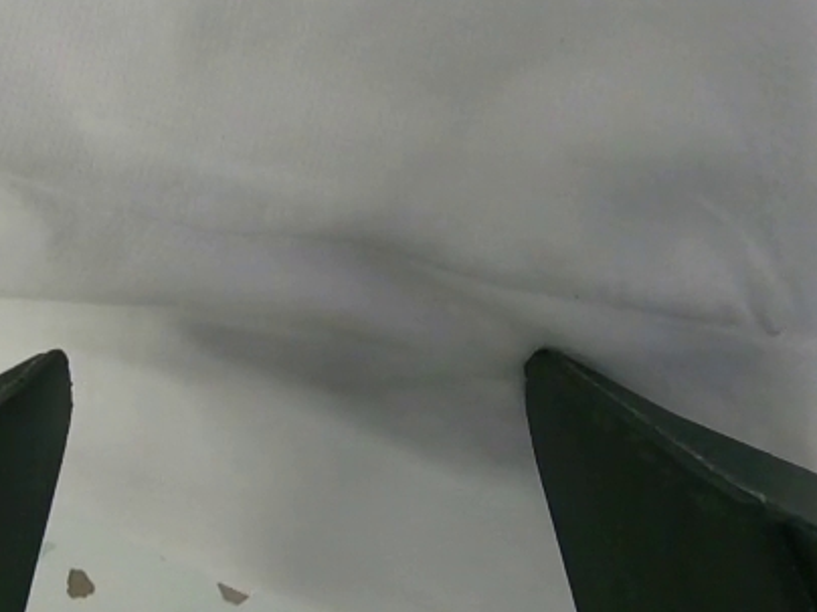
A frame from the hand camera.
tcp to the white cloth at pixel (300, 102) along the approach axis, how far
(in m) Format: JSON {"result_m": 0.034}
